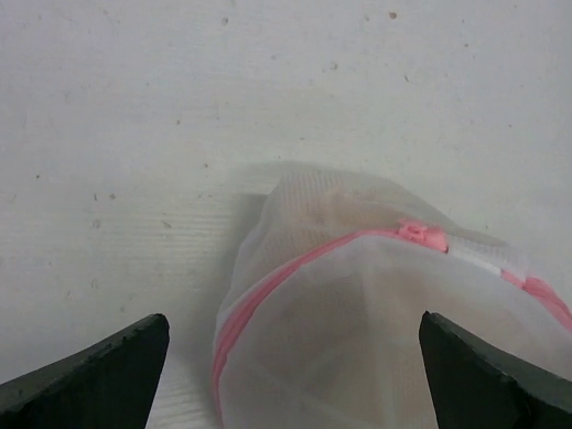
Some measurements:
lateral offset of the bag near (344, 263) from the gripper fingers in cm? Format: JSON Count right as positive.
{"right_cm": 1.7}

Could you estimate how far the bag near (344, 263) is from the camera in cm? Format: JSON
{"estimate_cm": 17.6}

